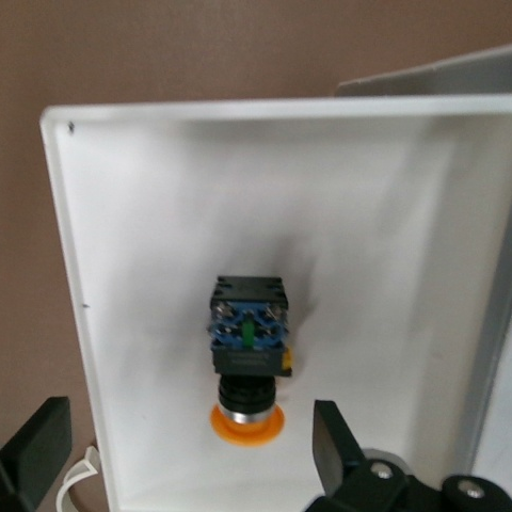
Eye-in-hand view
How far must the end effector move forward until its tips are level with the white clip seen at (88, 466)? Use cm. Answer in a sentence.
Along the gripper's pointing direction, the white clip seen at (88, 466) lies ahead of the fingertips by 31.7 cm.
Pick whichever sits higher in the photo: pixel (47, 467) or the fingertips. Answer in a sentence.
In the photo, the fingertips appear higher than pixel (47, 467).
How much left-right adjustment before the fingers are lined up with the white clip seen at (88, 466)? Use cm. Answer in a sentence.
The lateral move that lines the hand up with the white clip seen at (88, 466) is 15.2 cm to the left.
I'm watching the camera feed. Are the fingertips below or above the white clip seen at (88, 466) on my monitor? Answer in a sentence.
In the image, the fingertips are above the white clip seen at (88, 466).
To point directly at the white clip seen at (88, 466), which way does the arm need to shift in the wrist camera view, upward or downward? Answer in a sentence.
From the wrist cam's viewpoint, getting the tool on the white clip seen at (88, 466) means going down.
